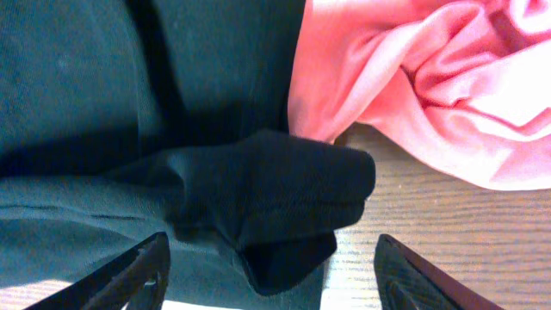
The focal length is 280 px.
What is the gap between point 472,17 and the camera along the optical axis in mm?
98

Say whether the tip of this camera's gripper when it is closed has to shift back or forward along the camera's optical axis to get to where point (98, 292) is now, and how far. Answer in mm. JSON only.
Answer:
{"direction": "back", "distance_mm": 36}

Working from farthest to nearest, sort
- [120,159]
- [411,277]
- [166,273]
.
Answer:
[120,159], [166,273], [411,277]

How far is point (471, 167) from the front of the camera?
109 mm

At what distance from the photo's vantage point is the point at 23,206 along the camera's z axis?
152 millimetres

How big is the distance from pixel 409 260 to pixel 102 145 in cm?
16.1

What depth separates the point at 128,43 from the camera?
0.455 ft

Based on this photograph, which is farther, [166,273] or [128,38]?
[128,38]

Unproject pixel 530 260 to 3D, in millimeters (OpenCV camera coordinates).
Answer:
(122, 50, 131)

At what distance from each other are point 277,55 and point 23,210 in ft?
0.534

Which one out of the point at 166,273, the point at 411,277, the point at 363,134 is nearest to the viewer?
the point at 411,277

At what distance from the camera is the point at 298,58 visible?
0.125 m

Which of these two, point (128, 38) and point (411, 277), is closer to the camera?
point (411, 277)

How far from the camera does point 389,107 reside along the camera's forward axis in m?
0.117

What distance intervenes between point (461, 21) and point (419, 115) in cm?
3.6

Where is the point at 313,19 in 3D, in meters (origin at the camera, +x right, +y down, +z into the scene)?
(0.018, -0.058, 0.120)

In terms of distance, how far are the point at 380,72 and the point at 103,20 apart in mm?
137

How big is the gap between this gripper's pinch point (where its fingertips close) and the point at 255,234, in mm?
14

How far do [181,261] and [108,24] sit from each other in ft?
0.430

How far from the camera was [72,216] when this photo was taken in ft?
0.491

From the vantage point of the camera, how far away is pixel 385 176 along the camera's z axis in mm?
136

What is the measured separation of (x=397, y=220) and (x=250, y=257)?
77mm

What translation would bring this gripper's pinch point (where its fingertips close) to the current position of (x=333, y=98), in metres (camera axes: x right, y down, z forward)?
(0.027, -0.059, 0.027)

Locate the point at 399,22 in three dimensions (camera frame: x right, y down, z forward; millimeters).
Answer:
(51, -53, 112)

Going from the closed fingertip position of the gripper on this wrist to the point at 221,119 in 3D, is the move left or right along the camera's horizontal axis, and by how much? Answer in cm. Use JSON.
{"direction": "left", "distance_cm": 2.6}

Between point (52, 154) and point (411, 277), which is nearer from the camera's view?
point (411, 277)

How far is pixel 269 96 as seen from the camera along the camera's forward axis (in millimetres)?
135
